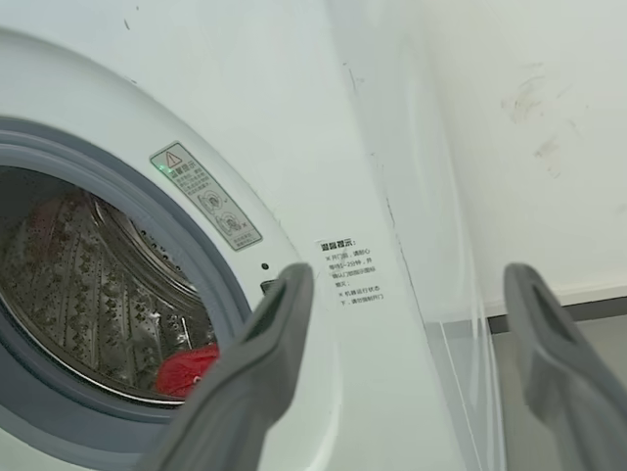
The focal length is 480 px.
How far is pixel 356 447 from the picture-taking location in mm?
381

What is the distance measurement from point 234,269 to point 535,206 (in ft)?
2.279

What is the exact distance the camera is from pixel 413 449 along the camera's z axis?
36.7 centimetres

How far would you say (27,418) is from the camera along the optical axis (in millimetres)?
521

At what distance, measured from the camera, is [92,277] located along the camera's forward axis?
2.589 feet

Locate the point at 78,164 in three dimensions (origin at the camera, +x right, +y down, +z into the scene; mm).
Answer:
(-156, -48, 360)

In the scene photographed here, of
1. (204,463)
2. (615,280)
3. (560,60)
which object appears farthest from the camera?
(615,280)

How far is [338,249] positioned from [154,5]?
16.8cm

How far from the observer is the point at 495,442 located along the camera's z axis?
603 mm

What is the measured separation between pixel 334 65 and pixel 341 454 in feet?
0.973

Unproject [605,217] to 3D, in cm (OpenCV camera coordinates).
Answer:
(54.6, -3.5, 82.8)

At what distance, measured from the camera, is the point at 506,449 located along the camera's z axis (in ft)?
2.373

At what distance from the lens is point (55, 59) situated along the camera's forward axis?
32.6 centimetres

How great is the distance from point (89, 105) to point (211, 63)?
0.103 m

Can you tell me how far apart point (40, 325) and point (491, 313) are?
2.525 feet

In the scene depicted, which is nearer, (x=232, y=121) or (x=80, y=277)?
(x=232, y=121)

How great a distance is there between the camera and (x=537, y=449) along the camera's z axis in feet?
2.287

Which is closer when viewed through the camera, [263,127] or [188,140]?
[263,127]

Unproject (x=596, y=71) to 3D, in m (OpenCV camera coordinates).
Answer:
(0.471, -0.278, 0.746)

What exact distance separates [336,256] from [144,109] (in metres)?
0.151

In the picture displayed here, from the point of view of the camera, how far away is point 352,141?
0.907 ft

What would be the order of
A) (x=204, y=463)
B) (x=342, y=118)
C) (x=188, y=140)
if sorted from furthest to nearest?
(x=188, y=140) > (x=342, y=118) > (x=204, y=463)

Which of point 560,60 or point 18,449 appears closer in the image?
point 18,449
